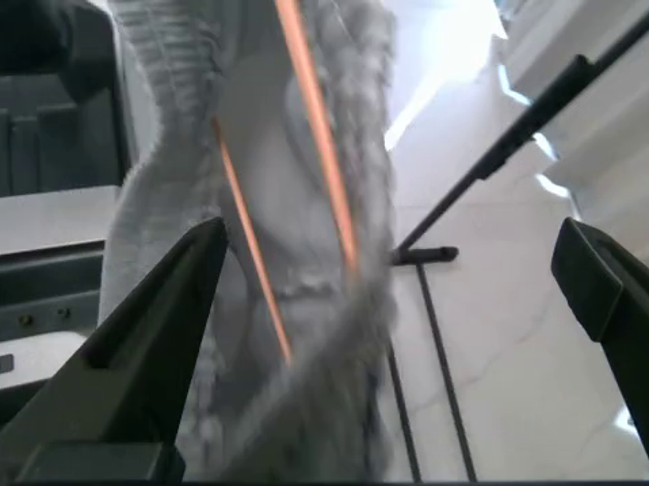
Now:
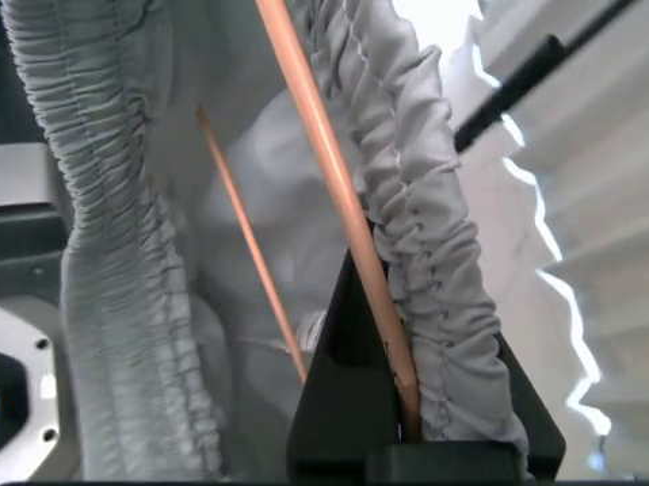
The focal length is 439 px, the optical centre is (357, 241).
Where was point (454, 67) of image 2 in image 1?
[480, 85]
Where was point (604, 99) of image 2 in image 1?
[637, 111]
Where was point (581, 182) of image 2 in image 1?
[618, 195]
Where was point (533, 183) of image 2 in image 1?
[567, 196]
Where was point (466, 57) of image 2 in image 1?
[492, 77]
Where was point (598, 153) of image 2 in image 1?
[633, 165]
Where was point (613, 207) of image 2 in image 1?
out of view
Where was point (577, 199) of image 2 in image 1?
[615, 212]
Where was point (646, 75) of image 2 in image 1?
out of view
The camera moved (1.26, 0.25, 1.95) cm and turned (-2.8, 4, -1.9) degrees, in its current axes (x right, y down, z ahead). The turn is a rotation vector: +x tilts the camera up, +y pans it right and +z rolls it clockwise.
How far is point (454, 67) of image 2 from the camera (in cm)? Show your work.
In image 1: (480, 85)
Lens distortion: small
With the camera's turn undone = (480, 85) rotated by (2.8, -4, 1.9) degrees = (455, 67)
Shift in x = 455 - 454 = 1 px, too small to triangulate
Depth ≈ 159.5 cm
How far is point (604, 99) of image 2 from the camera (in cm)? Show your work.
In image 1: (637, 111)
Lens distortion: small
With the camera's turn undone = (637, 111) rotated by (2.8, -4, 1.9) degrees = (604, 102)
Shift in y = 102 - 99 = 3 px, too small to triangulate
Depth ≈ 123.7 cm
